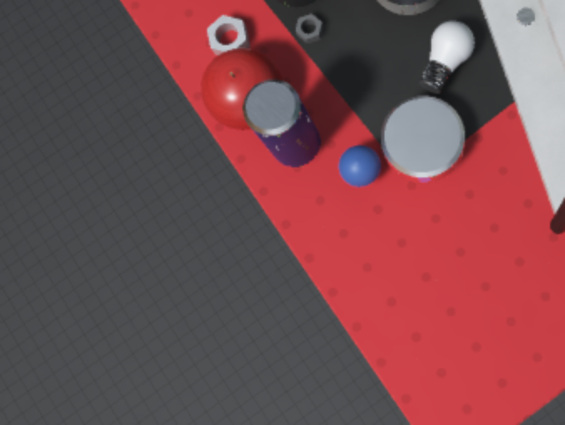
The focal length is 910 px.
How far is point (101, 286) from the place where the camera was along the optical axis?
6.302 feet

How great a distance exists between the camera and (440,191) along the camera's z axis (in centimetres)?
92.0

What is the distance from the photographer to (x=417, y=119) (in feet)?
2.959

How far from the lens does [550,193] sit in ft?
2.902

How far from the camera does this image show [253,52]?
3.013ft

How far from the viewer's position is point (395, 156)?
0.899 m

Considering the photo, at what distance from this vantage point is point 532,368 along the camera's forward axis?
871 millimetres
